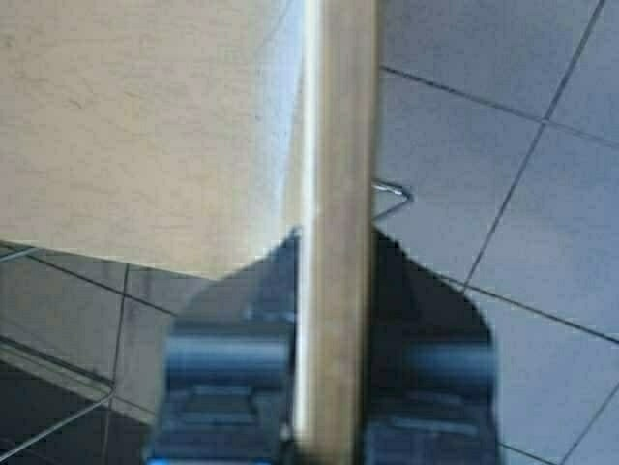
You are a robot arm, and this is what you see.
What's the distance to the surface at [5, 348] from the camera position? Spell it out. one hundred thirty-five centimetres
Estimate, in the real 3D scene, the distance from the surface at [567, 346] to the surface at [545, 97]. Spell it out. forty-two centimetres
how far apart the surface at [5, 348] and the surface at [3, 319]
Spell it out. ten centimetres
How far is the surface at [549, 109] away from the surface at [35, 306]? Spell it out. one hundred five centimetres
